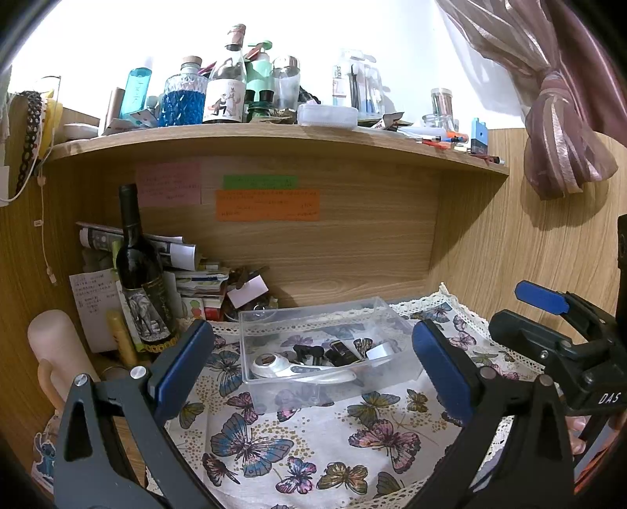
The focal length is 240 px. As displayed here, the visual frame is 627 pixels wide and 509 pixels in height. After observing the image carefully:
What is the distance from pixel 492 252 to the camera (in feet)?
1.29

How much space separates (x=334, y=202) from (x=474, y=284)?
0.36m

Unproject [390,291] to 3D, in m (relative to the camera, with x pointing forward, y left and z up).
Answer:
(0.596, -0.197, -0.102)

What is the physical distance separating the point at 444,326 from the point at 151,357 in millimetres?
567

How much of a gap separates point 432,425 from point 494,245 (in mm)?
357

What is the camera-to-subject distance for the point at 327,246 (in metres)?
0.52

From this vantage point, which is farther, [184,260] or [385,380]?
[184,260]

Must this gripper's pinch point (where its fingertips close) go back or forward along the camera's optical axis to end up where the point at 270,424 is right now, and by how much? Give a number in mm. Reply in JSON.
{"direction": "forward", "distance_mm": 109}

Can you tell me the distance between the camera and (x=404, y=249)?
0.57 m

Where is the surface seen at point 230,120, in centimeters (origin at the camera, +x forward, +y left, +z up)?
(24.0, 9.8, 15.5)

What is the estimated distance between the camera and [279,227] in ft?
1.57

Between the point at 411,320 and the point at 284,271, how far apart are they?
0.30 meters

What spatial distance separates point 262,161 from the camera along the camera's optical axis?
431 mm

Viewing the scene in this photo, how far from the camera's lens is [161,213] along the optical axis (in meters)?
0.40

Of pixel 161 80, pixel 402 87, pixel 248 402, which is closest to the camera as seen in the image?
pixel 248 402

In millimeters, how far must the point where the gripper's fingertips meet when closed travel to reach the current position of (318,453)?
209

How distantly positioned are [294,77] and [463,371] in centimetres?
40.7

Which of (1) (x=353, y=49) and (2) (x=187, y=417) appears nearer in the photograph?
(2) (x=187, y=417)

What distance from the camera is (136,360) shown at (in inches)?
11.70

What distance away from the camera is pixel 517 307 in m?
0.33

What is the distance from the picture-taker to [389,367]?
29.0cm

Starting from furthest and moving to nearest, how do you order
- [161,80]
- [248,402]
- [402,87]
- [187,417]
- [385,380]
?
[402,87] → [161,80] → [385,380] → [248,402] → [187,417]

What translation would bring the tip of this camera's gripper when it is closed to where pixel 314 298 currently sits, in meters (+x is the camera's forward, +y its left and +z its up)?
(0.414, -0.002, -0.070)

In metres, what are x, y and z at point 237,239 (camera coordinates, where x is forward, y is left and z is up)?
(0.463, 0.152, 0.027)

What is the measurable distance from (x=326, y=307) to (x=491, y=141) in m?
0.47

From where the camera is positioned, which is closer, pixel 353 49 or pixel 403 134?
pixel 403 134

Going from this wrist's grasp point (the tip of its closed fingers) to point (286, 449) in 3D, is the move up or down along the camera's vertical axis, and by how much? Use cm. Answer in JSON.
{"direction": "down", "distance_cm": 19.3}
